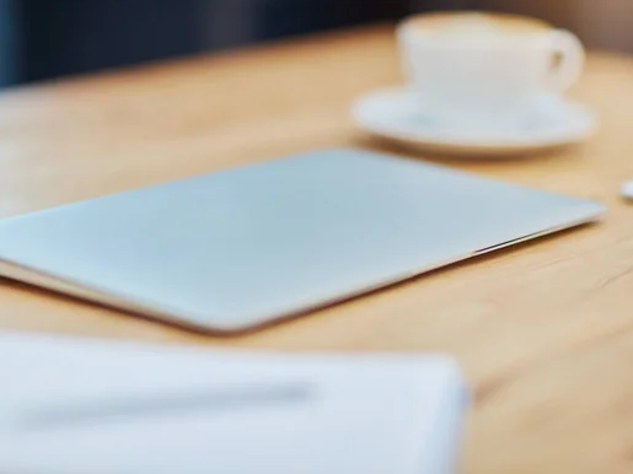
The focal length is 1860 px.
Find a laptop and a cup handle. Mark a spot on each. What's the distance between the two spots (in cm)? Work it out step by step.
Laptop: pixel (267, 236), depth ≈ 96.7 cm
Cup handle: pixel (566, 60), depth ≈ 125.3 cm
Difference across the image ≈ 23.2 cm
Depth difference = 125.3 - 96.7 = 28.6 cm
Straight-line distance = sqrt(difference across the image^2 + depth difference^2) = sqrt(23.2^2 + 28.6^2) = 36.8 cm
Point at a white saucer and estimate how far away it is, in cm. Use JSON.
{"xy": [473, 141], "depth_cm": 117.8}
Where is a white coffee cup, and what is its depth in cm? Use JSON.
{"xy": [486, 66], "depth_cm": 122.2}
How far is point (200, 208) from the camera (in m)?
1.010
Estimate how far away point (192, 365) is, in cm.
81.0
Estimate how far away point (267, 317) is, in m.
0.883
